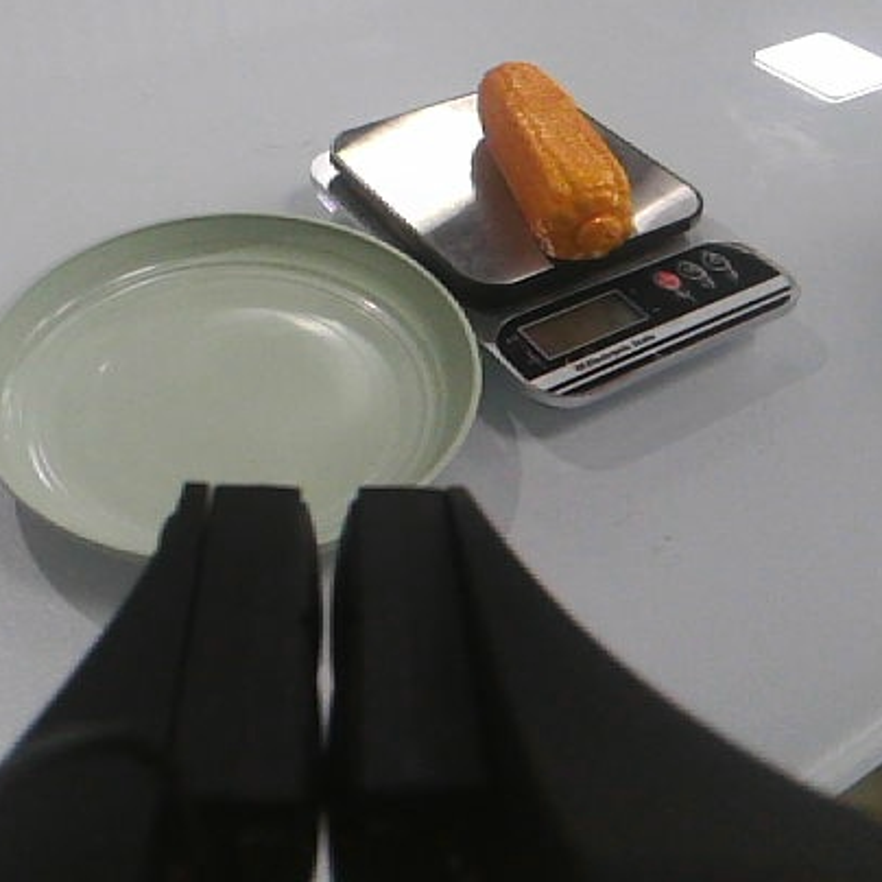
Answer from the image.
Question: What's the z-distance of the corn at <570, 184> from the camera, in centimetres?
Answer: Approximately 44 cm.

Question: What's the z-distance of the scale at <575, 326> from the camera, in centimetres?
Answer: Approximately 45 cm.

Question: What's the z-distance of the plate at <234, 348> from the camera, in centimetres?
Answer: Approximately 46 cm.

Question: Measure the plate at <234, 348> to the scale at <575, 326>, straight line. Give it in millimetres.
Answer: Approximately 144 mm.

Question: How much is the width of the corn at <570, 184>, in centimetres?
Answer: Approximately 4 cm.

